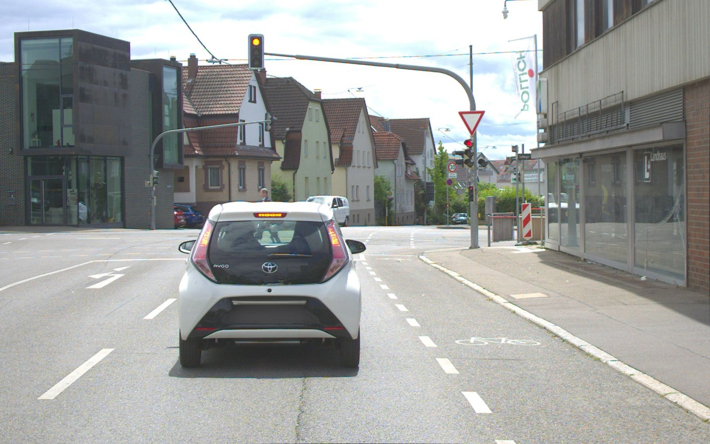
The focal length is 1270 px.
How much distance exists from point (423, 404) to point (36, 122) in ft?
188

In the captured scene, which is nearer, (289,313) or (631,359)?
(289,313)

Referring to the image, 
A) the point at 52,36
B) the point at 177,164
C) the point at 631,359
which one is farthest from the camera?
the point at 177,164

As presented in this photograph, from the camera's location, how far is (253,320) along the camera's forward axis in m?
10.6

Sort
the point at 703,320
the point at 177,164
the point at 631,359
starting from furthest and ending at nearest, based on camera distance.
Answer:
the point at 177,164, the point at 703,320, the point at 631,359

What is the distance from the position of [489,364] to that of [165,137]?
62204 mm

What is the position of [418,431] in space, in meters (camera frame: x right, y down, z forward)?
(0.44, 1.42, 8.50)

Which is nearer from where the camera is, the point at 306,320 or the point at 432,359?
the point at 306,320

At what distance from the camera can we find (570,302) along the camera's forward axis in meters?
18.3

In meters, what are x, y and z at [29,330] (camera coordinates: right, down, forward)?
(-3.69, 1.28, 14.47)

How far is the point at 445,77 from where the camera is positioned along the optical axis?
123ft

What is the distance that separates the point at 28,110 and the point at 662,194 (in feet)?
157

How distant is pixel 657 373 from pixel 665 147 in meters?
10.3

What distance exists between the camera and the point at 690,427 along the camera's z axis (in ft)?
28.5

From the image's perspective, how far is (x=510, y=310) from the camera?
58.9ft

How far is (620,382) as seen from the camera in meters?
10.8

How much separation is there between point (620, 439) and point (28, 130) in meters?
59.5

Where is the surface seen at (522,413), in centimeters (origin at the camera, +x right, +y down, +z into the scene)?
(124, 142, 922)

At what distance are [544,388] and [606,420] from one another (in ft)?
5.09

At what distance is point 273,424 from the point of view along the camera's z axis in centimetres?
867

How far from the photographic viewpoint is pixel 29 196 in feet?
212

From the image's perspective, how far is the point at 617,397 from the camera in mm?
9977

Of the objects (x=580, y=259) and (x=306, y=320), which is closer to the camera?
(x=306, y=320)
